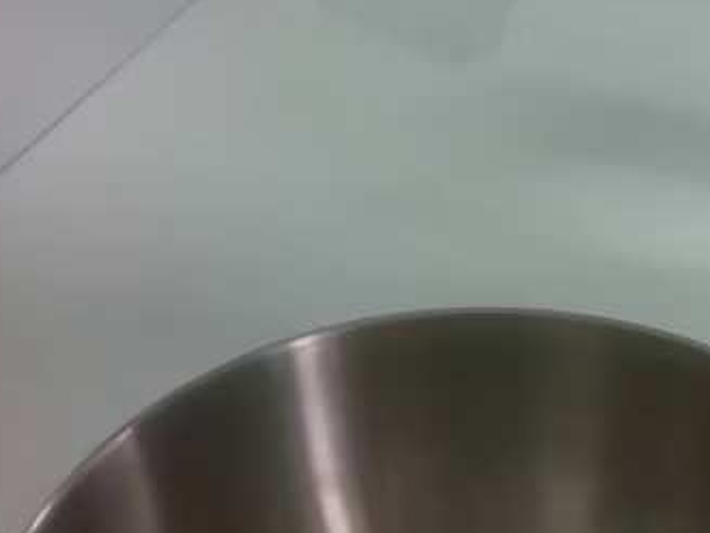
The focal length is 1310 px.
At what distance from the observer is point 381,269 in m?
0.542

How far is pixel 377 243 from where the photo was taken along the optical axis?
1.834 feet

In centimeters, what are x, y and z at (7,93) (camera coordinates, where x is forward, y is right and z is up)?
(61.7, -16.1, 8.1)

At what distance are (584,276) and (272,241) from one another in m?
0.134

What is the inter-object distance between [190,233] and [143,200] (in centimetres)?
3.7

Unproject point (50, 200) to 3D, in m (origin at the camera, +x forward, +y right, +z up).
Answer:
(0.600, -0.138, 0.030)

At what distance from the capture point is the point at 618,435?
0.374 metres

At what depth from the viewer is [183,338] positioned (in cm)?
51.2

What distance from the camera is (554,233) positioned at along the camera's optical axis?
1.832 ft

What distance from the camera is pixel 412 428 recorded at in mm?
380

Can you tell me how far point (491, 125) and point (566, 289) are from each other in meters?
0.140

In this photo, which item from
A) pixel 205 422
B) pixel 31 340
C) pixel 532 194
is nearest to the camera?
pixel 205 422

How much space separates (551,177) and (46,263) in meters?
0.227

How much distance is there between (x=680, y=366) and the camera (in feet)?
1.186

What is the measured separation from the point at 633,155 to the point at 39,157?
282 millimetres

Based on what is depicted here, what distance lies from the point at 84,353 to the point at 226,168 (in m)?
0.141

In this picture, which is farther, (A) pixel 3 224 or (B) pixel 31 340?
(A) pixel 3 224

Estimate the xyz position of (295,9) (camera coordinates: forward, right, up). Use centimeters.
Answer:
(76.5, -3.5, 15.1)

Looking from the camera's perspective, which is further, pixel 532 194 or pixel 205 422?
pixel 532 194

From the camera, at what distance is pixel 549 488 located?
38.3cm

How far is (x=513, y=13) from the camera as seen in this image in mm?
747

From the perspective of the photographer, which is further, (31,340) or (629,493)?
(31,340)

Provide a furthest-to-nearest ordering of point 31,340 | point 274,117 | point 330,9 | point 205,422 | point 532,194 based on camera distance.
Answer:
point 330,9 > point 274,117 > point 532,194 > point 31,340 > point 205,422
